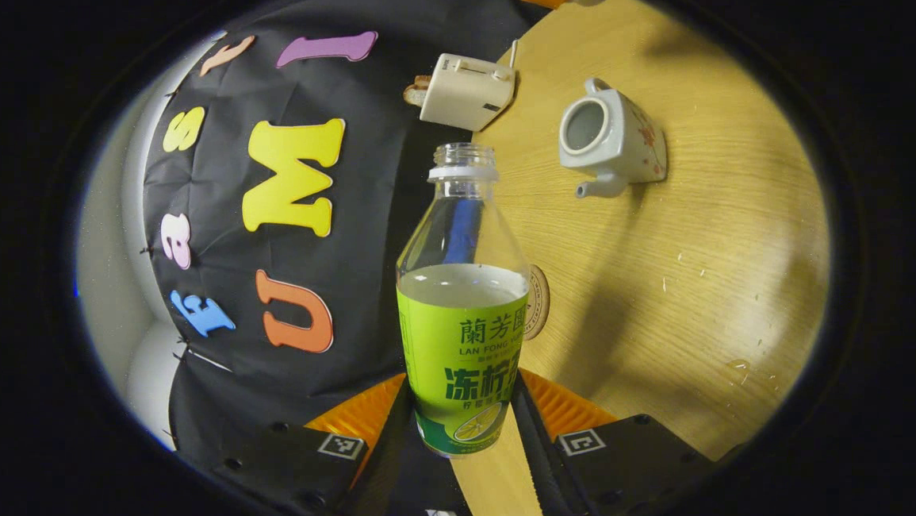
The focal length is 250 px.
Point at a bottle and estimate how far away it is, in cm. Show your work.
Pixel: (460, 268)
Edge pixels: (397, 300), (526, 300)
Size in pixels = 526 - 397 = 129 px
Real size ≈ 5.3 cm
Distance from the camera = focal length * real size / size in pixels = 250 * 5.3 / 129 = 10.3 cm
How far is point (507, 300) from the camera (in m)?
0.097
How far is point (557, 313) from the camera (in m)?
0.244
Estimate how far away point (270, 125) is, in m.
0.412
